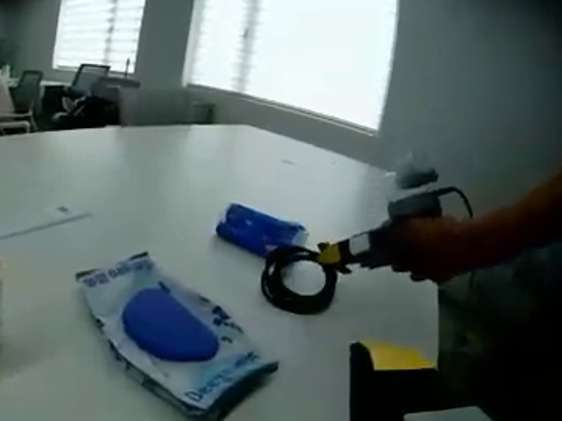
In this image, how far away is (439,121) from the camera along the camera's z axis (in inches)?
73.45

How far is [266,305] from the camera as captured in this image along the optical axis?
38.2 centimetres

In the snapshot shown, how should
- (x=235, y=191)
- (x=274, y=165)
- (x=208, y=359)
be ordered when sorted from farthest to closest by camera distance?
(x=274, y=165) > (x=235, y=191) > (x=208, y=359)

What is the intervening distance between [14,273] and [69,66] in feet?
13.748

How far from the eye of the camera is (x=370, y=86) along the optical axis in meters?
2.039

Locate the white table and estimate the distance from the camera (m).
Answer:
(105, 187), 0.558 m

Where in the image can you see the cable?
(298,277)

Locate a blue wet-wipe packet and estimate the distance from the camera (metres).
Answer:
(168, 329), 0.286 metres

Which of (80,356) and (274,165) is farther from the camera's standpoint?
(274,165)

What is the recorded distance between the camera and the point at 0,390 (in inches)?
6.50

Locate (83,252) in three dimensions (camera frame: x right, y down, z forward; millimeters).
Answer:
(-248, 59, 367)

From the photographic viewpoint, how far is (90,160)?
0.659 metres

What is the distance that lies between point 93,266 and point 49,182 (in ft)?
0.969

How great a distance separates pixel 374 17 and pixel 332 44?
1.200 feet

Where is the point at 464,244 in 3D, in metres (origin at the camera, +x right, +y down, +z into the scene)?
(0.211, 0.040, 0.331)

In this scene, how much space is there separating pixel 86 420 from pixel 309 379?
0.665ft

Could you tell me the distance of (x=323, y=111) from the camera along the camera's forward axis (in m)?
2.234

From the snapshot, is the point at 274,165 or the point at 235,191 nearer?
the point at 235,191

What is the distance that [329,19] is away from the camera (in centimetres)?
200.6

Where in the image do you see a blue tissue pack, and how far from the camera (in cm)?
[259,229], 51.5 cm

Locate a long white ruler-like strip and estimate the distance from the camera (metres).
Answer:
(3,233), 0.335 metres

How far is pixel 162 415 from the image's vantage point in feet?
0.708
